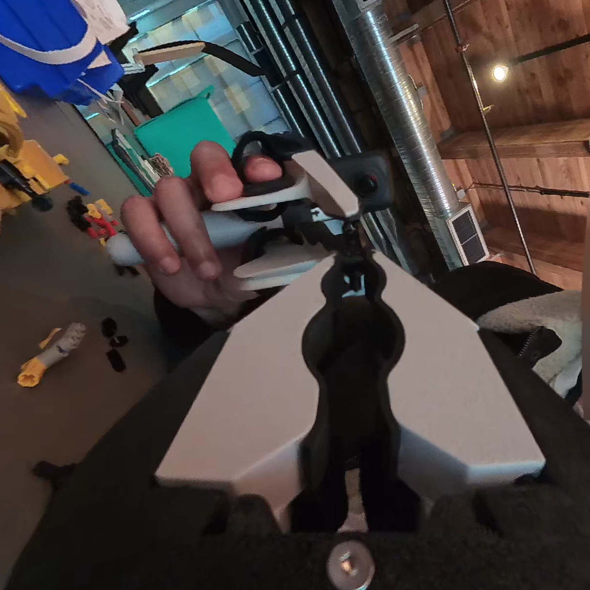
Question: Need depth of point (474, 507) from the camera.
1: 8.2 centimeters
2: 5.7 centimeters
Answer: 2

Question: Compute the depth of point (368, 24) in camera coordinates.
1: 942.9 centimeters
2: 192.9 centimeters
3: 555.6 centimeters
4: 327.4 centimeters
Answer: 4

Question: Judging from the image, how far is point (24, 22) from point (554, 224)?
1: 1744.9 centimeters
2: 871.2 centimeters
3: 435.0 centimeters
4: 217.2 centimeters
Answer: 3

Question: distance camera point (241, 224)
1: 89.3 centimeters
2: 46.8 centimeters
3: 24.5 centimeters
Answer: 3

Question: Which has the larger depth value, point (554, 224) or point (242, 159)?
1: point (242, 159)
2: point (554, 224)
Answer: 2

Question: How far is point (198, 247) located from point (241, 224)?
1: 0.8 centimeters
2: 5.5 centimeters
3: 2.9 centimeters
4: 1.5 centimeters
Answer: 3

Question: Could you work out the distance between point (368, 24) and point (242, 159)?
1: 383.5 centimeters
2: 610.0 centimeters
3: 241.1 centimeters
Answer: 1

